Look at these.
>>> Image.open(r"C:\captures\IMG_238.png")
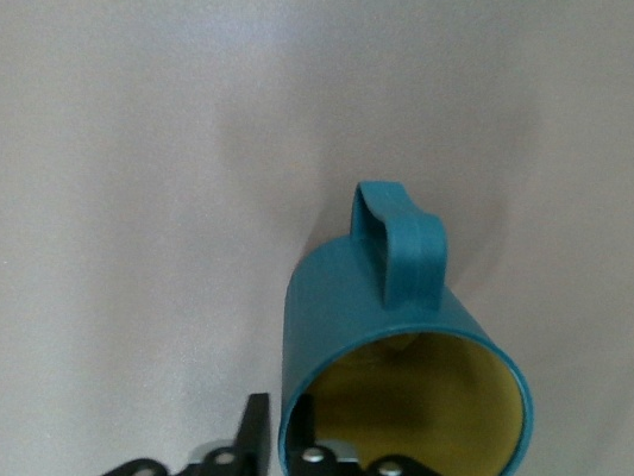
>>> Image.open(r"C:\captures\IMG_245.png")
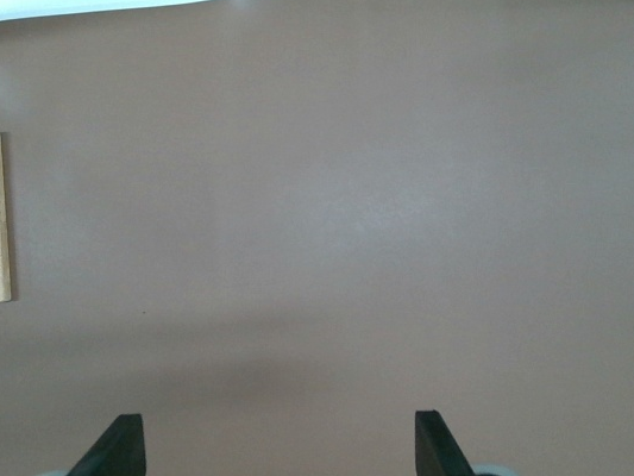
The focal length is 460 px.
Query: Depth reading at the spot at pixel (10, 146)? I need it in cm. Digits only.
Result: 64.0
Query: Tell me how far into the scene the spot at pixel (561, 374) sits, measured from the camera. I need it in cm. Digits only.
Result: 63.7
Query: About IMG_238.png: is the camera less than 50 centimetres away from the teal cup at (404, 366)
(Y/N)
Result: Y
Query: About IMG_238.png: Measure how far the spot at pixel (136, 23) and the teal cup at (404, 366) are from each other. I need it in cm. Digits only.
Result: 18.5
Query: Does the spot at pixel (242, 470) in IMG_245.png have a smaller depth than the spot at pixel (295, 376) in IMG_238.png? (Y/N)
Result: N
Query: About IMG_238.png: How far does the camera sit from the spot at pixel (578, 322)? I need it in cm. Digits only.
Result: 22.9
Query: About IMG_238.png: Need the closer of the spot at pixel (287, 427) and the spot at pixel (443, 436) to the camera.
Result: spot at pixel (287, 427)
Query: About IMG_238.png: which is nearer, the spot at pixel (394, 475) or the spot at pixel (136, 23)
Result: spot at pixel (394, 475)
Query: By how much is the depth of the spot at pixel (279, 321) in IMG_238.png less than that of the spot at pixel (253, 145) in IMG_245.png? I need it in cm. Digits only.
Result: 42.1
